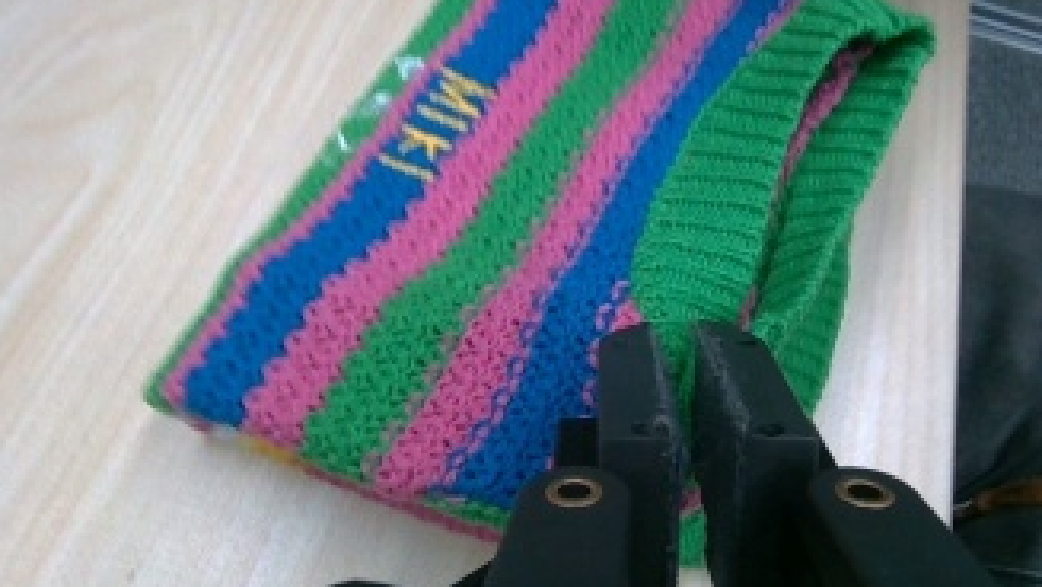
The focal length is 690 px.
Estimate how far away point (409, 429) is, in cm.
11.1
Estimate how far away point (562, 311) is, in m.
0.130
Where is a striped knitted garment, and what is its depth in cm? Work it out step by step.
Location: (594, 170)
Endpoints: (341, 127), (837, 329)
Apparent size = √((837 − 341)² + (329 − 127)²) = 536 px
Physical size ≈ 12.6 cm
Depth = focal length × physical size ÷ apparent size = 690 × 12.6 ÷ 536 = 16.2 cm
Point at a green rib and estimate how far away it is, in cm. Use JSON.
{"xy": [393, 368], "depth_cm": 11.9}
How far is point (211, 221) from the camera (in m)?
0.176
